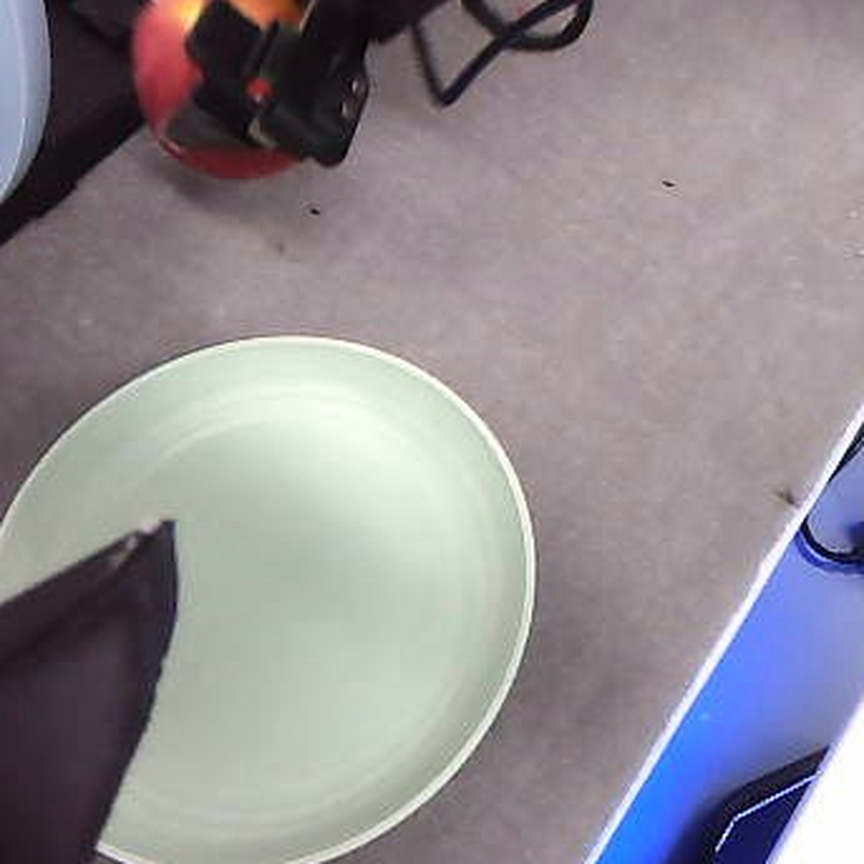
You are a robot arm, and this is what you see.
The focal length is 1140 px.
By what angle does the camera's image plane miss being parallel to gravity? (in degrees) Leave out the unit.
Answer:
64
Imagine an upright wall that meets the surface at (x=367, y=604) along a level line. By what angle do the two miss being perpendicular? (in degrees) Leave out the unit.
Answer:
2
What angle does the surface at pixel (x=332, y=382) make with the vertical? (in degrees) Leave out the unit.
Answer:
58
